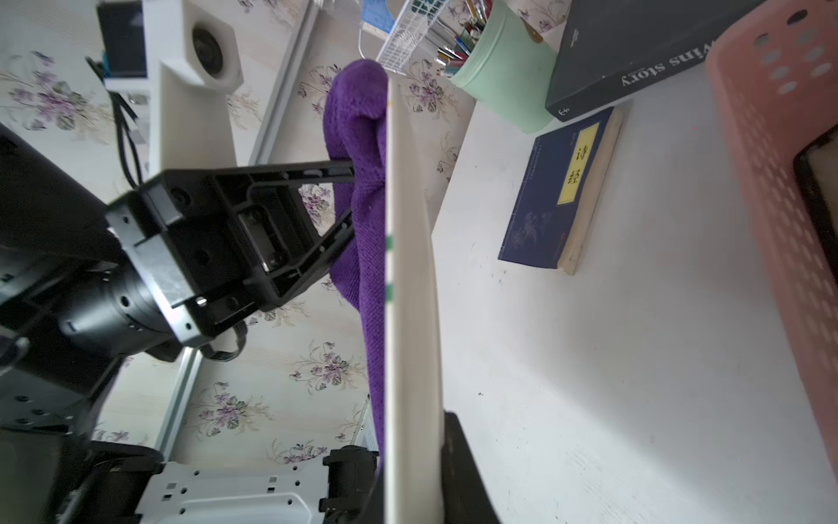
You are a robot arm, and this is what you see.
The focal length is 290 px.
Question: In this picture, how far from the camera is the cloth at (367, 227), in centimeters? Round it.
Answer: 14 centimeters

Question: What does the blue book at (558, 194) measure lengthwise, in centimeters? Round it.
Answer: 19 centimeters

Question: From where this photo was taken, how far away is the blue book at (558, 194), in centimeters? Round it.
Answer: 38 centimeters

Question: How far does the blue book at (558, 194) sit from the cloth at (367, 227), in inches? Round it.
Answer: 13 inches

